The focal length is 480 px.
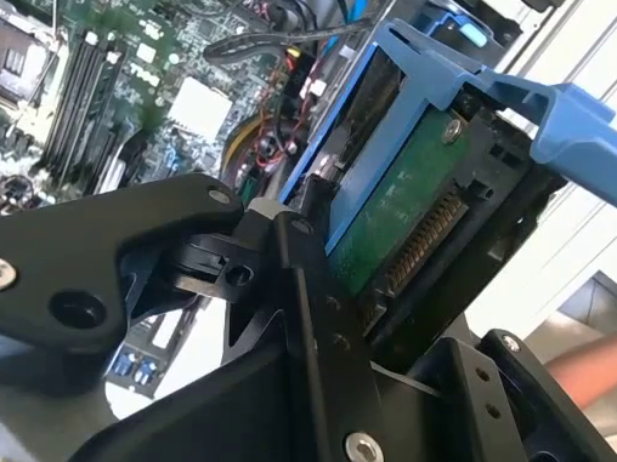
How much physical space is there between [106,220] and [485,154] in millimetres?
75

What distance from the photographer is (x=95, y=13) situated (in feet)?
1.350

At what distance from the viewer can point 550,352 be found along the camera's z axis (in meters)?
0.728

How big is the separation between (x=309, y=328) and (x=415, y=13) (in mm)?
254

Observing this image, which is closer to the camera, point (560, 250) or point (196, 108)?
point (196, 108)

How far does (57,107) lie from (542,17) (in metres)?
0.403

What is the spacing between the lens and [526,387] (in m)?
0.105

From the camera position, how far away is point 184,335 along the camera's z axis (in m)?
0.466

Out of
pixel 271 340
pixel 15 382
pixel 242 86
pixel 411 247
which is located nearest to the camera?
pixel 15 382

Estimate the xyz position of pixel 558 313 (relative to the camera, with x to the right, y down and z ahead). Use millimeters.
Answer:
(383, 127, 713)

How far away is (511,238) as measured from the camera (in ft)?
0.331

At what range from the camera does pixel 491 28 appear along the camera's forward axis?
26.7 cm

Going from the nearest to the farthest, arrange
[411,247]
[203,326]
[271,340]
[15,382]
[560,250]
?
[15,382]
[271,340]
[411,247]
[203,326]
[560,250]

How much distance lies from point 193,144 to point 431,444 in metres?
0.414

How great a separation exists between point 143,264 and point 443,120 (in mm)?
76

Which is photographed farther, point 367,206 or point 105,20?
point 105,20

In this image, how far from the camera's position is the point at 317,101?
14.93 inches

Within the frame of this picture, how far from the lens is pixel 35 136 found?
18.28 inches

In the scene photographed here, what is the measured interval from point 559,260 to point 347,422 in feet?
1.678

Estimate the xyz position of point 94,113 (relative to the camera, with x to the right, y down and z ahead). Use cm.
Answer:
(-19.0, -10.5, 43.7)

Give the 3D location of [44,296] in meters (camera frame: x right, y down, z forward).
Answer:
(-0.036, 0.009, 0.068)

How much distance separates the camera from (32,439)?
62mm

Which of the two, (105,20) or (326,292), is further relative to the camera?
(105,20)
